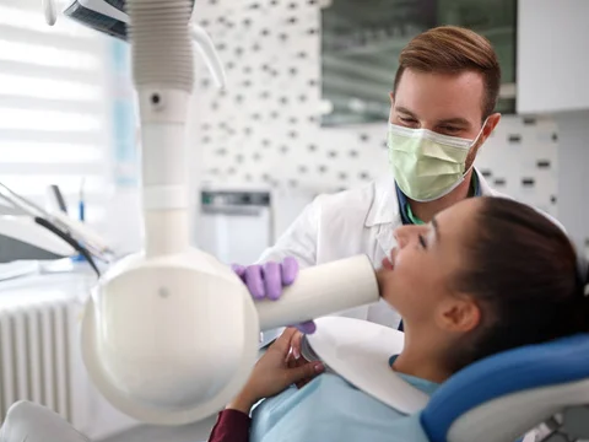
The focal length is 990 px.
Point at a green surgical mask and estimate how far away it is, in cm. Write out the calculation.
Position in the image: (427, 161)
Edges: (389, 152), (465, 171)
Apparent size = √((465 − 389)² + (171 − 152)²) = 78 px
Actual size ≈ 13.9 cm
Distance = focal length × actual size ÷ apparent size = 990 × 13.9 ÷ 78 = 176.4 cm
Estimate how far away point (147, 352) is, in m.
1.102
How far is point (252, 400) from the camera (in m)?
1.469
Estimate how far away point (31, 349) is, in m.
2.655
